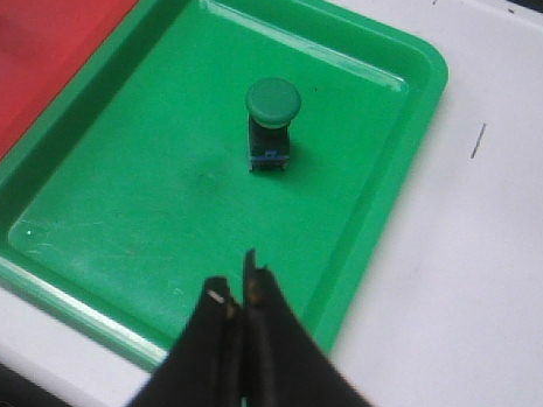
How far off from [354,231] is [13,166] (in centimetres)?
24.6

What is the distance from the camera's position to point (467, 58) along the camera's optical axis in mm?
518

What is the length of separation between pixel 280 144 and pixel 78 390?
0.211 m

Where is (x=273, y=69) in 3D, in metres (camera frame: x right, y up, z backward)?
(0.002, 0.116, -0.492)

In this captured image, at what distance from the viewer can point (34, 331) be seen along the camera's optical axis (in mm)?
377

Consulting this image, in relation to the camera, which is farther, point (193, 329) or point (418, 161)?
point (418, 161)

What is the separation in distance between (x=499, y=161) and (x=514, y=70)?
0.324 ft

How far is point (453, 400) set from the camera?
0.389 meters

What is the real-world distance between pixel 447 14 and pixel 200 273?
0.338 metres

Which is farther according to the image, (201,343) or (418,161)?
(418,161)

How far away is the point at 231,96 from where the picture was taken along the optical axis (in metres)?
0.476

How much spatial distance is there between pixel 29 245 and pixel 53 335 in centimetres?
6.7

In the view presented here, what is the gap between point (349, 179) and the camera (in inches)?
17.77

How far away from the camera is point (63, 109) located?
0.426m

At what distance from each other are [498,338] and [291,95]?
0.707 ft

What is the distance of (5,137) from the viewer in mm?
408

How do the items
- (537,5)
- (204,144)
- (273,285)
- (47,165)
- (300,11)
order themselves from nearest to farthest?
(273,285) → (47,165) → (204,144) → (300,11) → (537,5)

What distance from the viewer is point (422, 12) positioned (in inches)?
21.20

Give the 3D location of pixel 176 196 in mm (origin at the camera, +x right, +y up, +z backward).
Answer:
(-71, 5, -430)

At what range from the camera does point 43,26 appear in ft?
1.604

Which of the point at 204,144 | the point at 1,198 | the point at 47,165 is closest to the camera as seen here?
the point at 1,198

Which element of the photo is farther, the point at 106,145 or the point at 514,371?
the point at 106,145

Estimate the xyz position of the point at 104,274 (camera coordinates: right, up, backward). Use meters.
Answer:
(-0.116, -0.050, -0.398)
